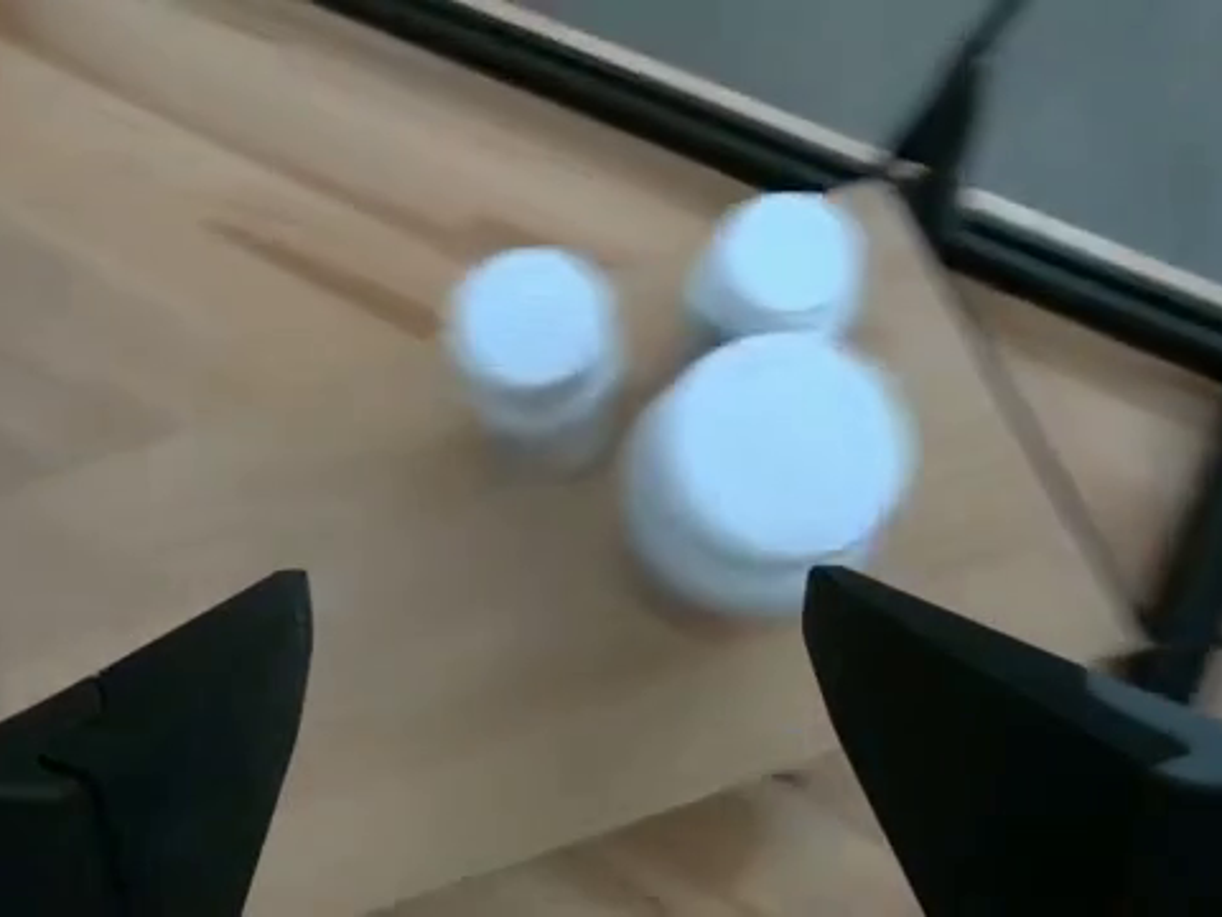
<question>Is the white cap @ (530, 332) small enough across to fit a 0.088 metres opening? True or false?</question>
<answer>True</answer>
